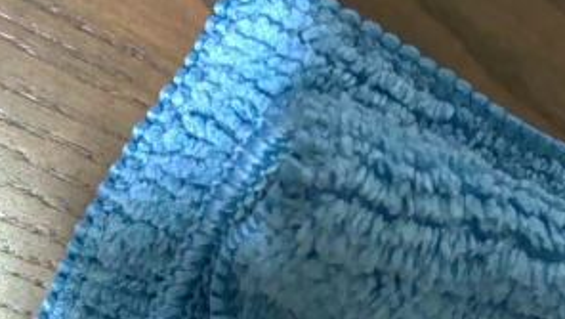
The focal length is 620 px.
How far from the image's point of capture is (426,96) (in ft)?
0.290

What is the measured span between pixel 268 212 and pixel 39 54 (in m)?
0.035

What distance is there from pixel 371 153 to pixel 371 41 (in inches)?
0.62

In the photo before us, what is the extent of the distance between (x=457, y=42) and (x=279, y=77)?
0.091 feet

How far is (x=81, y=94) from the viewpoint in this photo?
0.270 ft

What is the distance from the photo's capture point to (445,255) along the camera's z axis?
8.5cm

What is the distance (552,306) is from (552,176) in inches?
0.80

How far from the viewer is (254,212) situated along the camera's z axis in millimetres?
82

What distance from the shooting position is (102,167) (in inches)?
3.29

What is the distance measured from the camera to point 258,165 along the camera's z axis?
0.082m

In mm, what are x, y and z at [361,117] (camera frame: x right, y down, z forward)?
(11, -6, 85)

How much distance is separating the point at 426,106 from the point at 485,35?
0.049 ft

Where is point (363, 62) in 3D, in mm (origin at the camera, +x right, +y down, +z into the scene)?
(11, -13, 85)

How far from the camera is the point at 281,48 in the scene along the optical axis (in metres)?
0.084

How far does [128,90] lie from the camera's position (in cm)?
8.3

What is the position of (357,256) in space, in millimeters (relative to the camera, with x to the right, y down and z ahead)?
(10, 13, 82)

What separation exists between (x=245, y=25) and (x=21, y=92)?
0.096ft

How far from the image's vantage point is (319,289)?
8.2 cm
